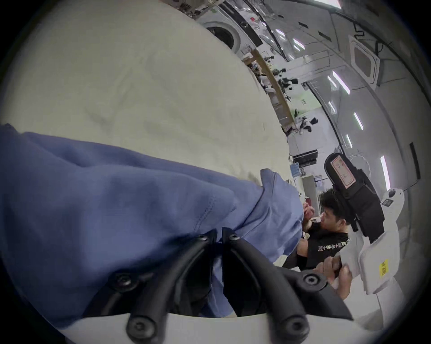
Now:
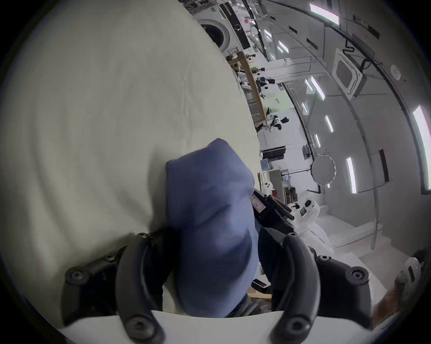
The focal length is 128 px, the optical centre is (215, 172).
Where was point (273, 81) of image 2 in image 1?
[296, 81]
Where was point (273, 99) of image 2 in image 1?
[299, 100]
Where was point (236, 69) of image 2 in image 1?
[257, 73]
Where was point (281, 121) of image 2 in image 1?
[310, 122]
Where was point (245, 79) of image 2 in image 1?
[267, 82]
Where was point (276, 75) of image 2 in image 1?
[298, 75]
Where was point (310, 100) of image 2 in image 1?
[336, 98]
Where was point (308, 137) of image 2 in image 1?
[339, 138]
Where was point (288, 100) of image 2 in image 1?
[314, 100]
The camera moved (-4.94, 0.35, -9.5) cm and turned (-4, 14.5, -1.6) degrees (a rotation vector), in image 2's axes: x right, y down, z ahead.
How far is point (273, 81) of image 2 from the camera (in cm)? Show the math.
Same point in image 1: (296, 81)
Lens distortion: too large to triangulate
Depth by eye ~ 336.6 cm
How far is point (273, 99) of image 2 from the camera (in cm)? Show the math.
Same point in image 1: (299, 100)
Lens distortion: too large to triangulate
Depth by eye ~ 441.8 cm
